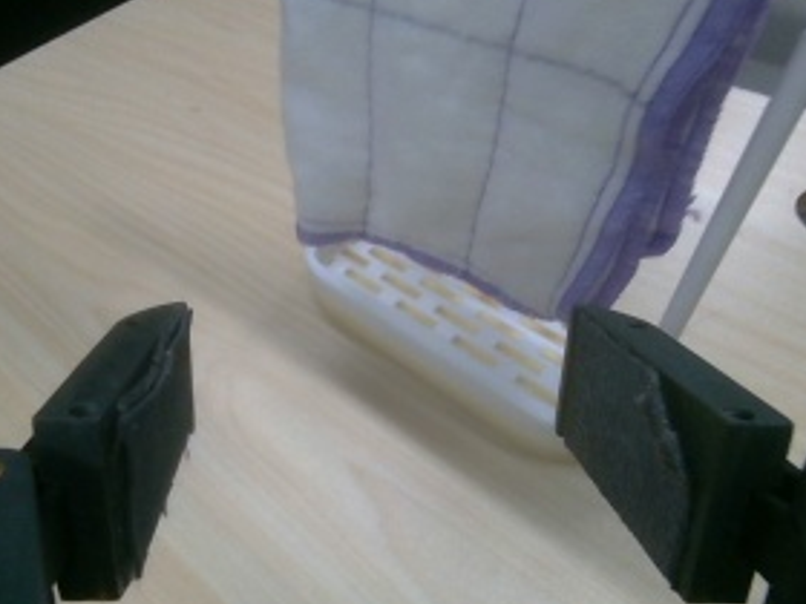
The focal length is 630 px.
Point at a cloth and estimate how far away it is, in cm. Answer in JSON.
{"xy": [508, 81], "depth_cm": 16.7}
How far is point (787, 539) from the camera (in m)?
0.064
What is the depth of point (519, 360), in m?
0.260
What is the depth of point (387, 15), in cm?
17.8
